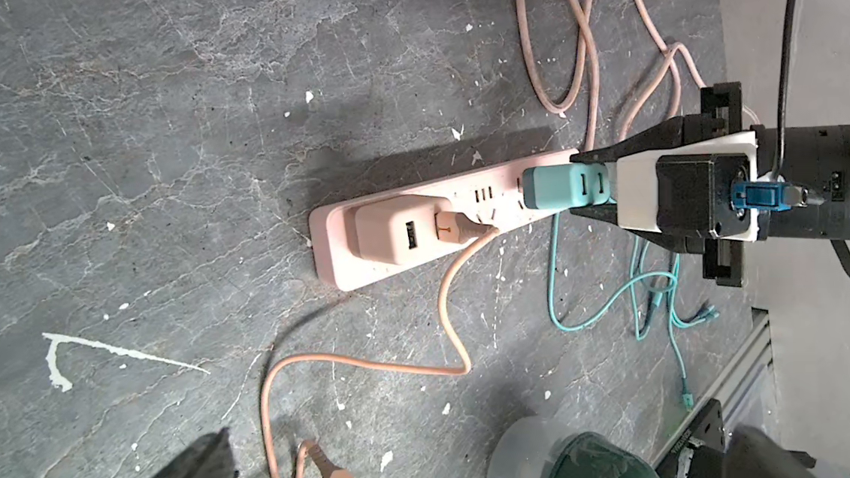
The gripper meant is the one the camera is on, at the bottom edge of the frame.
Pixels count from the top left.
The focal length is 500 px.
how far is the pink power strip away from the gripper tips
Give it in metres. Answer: 0.249 m
